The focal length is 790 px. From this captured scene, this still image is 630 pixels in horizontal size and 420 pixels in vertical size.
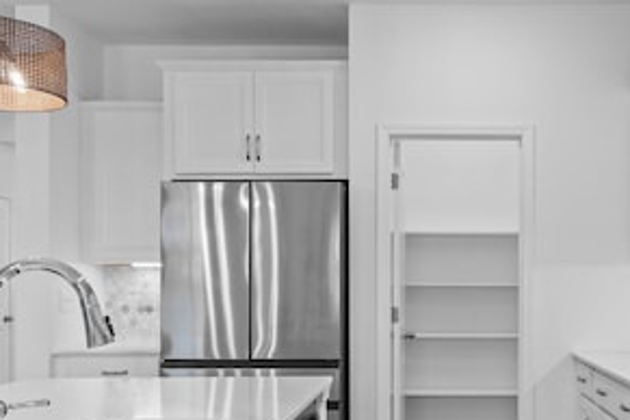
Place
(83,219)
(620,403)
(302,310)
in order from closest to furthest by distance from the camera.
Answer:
(620,403) → (302,310) → (83,219)

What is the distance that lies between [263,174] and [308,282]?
2.35 ft

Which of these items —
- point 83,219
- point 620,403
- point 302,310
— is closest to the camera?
point 620,403

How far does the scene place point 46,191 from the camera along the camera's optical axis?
4.56m

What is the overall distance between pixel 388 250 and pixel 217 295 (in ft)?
2.96

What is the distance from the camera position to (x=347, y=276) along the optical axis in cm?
415

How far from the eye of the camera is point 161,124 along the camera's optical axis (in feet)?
15.7

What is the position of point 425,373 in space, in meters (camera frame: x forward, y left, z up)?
(5.52, -0.78, -1.16)

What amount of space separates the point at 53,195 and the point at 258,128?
1.16m

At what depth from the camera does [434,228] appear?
5.56 meters

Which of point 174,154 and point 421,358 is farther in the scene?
point 421,358

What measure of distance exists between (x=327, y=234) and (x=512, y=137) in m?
1.10

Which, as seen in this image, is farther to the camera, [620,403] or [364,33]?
[364,33]

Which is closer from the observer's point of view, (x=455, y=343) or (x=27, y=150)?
(x=27, y=150)

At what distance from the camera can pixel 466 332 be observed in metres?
5.52

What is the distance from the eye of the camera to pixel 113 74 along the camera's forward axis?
17.0 ft

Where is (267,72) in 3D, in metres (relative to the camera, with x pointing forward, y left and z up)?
(4.48, 0.23, 0.72)

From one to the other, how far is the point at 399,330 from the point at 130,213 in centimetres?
167

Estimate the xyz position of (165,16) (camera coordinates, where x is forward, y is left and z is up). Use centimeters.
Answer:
(471, 79, 104)

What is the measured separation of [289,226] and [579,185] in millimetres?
1527

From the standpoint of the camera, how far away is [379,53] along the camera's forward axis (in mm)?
4300

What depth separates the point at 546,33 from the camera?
13.7ft

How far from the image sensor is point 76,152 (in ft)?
15.8
